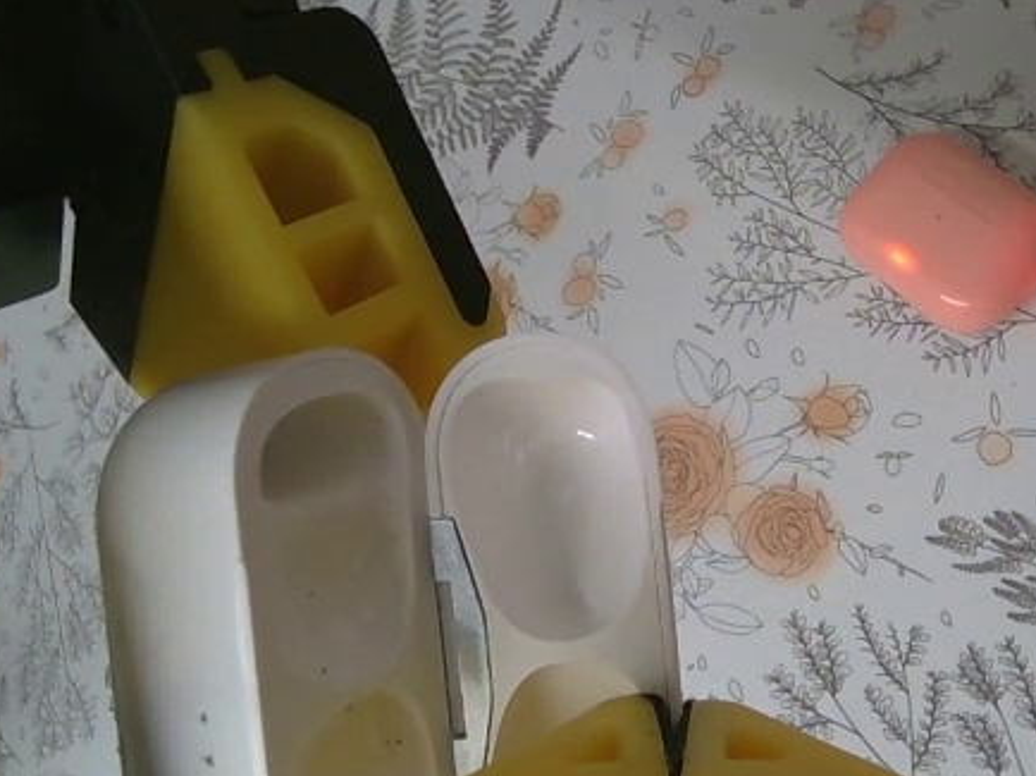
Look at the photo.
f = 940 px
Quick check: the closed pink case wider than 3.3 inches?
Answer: No.
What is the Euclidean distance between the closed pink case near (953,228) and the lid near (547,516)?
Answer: 7.8 inches.
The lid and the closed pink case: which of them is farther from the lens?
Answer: The closed pink case.
